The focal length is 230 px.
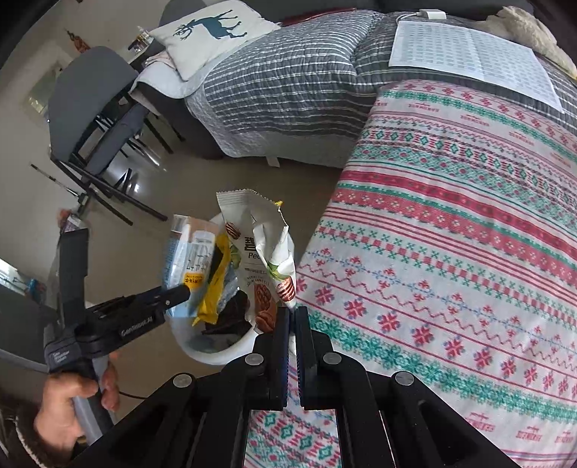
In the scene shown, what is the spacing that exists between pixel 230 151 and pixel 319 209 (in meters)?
0.38

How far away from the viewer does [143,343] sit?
65.6cm

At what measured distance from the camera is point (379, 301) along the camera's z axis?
159 mm

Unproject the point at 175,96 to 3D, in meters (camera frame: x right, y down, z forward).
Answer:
(-0.341, -0.428, 0.554)

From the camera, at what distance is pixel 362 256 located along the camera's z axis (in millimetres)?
182

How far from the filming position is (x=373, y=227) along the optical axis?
0.19 m

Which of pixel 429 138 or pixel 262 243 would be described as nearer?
pixel 262 243

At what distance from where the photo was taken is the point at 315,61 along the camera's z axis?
34.1 centimetres

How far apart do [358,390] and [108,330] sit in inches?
6.63

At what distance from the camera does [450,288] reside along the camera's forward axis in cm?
14.0

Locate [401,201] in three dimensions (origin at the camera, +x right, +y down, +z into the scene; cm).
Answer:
(10.0, -3.0, 18.9)

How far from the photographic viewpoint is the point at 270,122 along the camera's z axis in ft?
1.76

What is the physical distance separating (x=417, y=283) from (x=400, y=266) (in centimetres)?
1.9

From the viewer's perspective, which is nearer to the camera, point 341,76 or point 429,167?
point 429,167

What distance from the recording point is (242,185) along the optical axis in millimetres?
790

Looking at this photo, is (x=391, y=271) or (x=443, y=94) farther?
(x=443, y=94)

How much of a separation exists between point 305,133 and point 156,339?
0.78m

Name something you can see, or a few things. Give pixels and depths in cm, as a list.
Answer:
- white nut snack wrapper (266, 253): 11.5 cm
- grey striped cover (290, 85): 40.2 cm
- carton (189, 253): 24.3 cm
